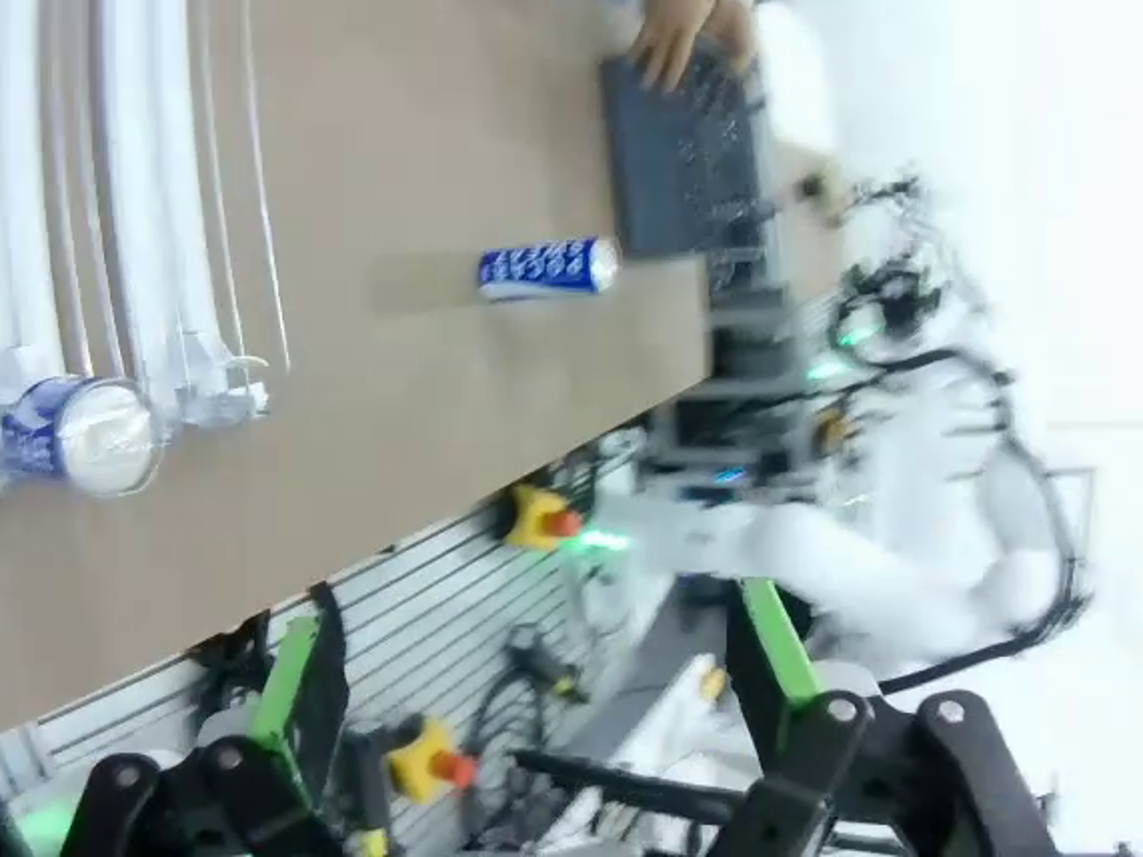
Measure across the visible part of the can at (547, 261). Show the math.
True span: about 4.9 cm
Opposite edges: (546, 242), (550, 294)
Apparent span = sqrt((550 - 546)^2 + (294 - 242)^2) = 52 px
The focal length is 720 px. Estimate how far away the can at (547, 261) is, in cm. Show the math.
Distance from the camera = focal length * true span / apparent span = 720 * 4.9 / 52 = 67.8 cm
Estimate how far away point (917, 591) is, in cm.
82.8
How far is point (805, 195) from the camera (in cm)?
274.1
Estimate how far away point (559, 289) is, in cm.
66.1
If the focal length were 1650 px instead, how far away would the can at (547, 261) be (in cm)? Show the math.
Distance from the camera = focal length * true span / apparent span = 1650 * 4.9 / 52 = 155.5 cm
